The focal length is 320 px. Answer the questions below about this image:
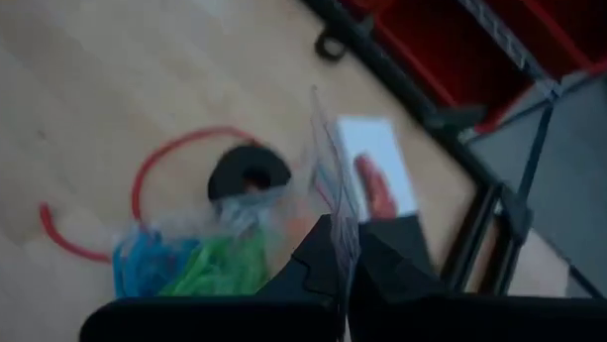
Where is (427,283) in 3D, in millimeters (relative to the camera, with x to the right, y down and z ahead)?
(23, 21, 60)

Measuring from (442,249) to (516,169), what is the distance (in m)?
1.76

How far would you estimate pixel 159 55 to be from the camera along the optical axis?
31.4 cm

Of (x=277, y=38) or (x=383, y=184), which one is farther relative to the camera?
(x=277, y=38)

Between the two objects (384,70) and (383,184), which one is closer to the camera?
(383,184)

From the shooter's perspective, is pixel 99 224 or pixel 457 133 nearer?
pixel 99 224

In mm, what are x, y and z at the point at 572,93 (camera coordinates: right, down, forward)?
(786, -225, 928)

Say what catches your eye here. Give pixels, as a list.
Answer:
- rubber bands (198,263)
- clear plastic bag (327,178)

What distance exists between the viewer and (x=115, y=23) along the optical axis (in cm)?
30.6

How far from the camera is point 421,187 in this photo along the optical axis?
399mm

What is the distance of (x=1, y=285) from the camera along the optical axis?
20.6 cm

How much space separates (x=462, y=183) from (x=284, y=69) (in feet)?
0.93

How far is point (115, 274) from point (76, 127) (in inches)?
4.97

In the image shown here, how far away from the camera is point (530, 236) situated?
17.31 inches

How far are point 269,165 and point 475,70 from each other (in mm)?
1174

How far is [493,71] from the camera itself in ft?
3.78

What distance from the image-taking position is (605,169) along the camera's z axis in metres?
2.26

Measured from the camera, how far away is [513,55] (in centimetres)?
94.7
